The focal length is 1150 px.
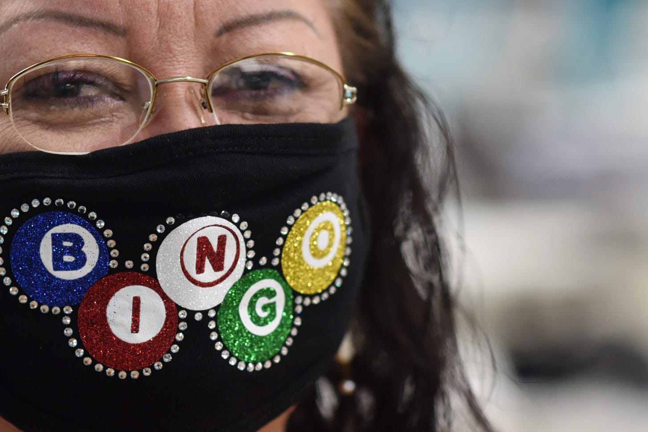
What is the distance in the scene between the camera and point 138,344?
3.48 feet

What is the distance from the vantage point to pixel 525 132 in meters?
6.51

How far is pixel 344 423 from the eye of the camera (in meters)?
1.48

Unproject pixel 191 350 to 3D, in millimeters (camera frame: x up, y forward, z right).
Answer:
(-127, 1075, -125)

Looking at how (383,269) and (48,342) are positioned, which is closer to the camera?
(48,342)

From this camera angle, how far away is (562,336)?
4.77m

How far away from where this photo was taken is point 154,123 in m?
1.10

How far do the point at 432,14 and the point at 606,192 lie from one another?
7.03 feet

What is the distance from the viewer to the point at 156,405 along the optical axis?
107 centimetres

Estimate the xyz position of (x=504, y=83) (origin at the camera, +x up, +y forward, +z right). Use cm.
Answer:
(80, 706, 108)

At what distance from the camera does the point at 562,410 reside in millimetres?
4537

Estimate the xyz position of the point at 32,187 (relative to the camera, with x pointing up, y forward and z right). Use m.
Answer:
(0.03, 1.06, -0.27)

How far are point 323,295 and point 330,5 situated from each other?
34cm

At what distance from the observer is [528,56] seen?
7.20 meters

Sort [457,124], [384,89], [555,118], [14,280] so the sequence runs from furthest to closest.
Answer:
[555,118]
[457,124]
[384,89]
[14,280]

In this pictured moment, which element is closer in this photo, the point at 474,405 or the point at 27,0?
the point at 27,0

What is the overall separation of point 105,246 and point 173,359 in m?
0.12

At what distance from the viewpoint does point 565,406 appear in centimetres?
454

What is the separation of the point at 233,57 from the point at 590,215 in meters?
5.01

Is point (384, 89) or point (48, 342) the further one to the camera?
point (384, 89)

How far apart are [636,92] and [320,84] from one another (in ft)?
22.1

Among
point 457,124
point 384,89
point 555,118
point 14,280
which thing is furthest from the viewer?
point 555,118

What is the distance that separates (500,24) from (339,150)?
6527 millimetres
